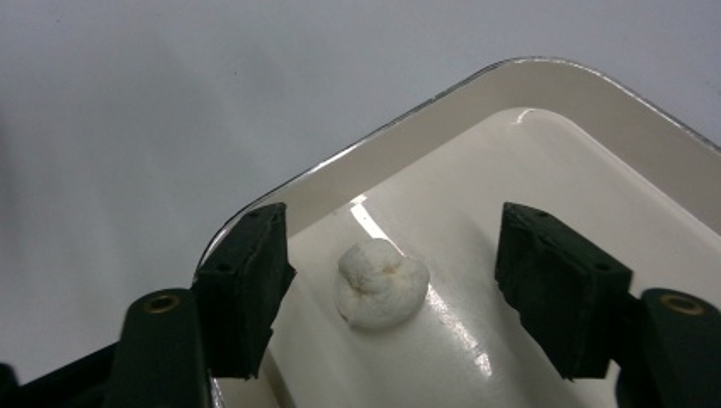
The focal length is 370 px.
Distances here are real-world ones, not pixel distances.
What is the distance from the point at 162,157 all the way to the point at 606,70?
0.183 metres

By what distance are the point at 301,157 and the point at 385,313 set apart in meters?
0.071

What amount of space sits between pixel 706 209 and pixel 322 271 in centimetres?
11.7

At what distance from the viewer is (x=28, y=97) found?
179 mm

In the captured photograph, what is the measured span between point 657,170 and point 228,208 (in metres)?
0.144

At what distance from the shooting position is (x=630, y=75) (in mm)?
144

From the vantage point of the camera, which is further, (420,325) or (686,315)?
(420,325)

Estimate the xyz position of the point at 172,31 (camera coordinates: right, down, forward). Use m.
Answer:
(-0.098, -0.090, 0.192)

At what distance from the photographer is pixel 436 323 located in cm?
10.6

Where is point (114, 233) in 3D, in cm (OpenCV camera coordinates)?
(-9.1, 1.1, 13.7)

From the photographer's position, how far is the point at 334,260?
119 mm

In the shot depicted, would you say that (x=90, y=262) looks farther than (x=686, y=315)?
Yes

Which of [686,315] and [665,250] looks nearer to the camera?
[686,315]

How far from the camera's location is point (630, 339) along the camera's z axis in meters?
0.060

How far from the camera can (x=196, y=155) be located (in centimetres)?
15.0

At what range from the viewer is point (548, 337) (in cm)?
7.3

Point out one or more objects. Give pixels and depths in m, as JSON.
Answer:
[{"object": "tray", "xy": [545, 94], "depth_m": 0.133}]

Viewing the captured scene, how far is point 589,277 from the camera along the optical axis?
61 millimetres
